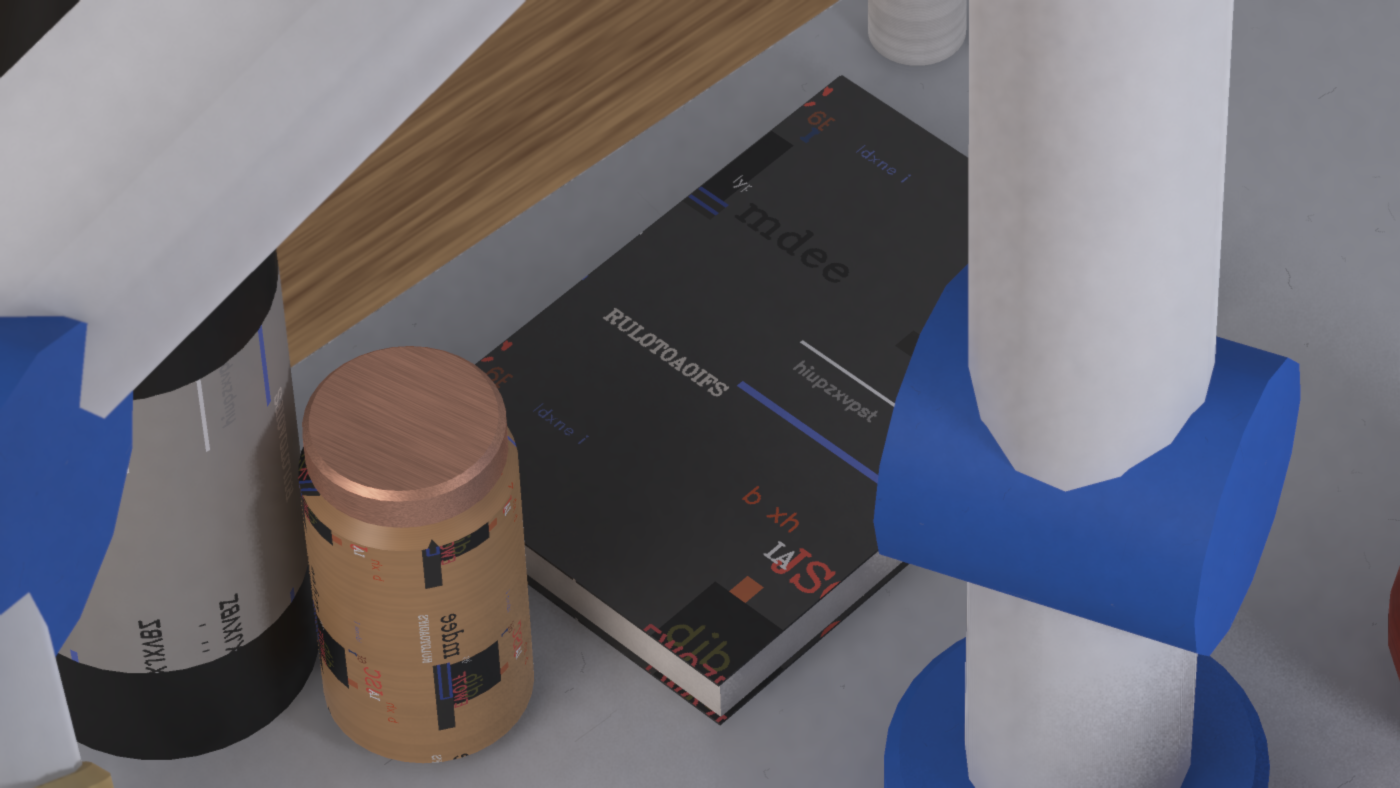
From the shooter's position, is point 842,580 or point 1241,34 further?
point 1241,34

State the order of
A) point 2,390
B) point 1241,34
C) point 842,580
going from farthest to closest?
point 1241,34 > point 842,580 > point 2,390

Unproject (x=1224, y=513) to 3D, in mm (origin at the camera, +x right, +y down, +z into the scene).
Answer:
(132, 30, 1476)

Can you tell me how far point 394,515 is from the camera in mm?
1571

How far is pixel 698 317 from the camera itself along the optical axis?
1.74 metres

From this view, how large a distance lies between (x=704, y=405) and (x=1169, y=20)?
393 millimetres

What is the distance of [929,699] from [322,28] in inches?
21.01

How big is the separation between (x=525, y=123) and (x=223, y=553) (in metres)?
1.29

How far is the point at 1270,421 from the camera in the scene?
1.50m

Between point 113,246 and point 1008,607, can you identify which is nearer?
point 113,246

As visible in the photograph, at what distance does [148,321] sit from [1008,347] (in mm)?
365

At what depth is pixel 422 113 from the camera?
288.2 cm

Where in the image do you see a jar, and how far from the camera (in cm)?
[416, 554], 158.0 cm

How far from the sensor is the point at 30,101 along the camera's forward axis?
1.13m

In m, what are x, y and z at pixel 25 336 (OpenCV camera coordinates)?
(-0.128, -0.011, 1.110)

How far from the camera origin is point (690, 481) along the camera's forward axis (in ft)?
5.57

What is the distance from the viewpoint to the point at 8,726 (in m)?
1.12

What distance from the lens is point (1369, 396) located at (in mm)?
1738
